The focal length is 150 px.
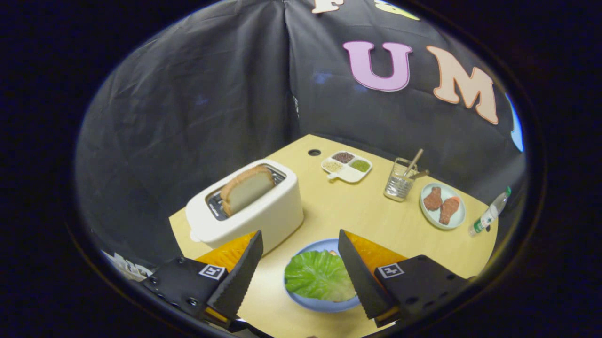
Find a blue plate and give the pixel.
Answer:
[324,304]

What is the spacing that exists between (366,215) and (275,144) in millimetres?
696

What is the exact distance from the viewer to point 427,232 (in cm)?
30.1

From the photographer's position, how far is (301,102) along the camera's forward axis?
0.777 meters

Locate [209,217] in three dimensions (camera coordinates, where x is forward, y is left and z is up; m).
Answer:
(0.194, 0.145, -0.074)

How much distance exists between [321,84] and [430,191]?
0.725m

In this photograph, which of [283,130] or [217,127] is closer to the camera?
[217,127]

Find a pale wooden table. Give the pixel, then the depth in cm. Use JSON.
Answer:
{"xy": [338, 211], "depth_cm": 40.7}

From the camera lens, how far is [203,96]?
1.595ft

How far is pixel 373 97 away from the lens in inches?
21.60

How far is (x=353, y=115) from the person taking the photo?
26.05 inches

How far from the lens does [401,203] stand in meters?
0.399

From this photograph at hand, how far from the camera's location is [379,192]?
0.446 metres

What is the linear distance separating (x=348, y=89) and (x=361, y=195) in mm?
546

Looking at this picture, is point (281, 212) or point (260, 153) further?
point (260, 153)

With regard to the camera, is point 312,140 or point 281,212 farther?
point 312,140

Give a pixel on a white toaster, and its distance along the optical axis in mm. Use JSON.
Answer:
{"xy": [264, 213], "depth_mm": 228}

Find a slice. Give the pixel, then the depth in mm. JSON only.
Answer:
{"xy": [247, 188], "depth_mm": 209}

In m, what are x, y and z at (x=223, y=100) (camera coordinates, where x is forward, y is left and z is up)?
(0.563, 0.375, 0.394)

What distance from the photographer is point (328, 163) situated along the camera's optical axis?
0.557 meters

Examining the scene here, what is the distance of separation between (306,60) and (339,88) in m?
0.264

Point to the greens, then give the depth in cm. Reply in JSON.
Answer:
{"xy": [319, 275], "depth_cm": 23.7}
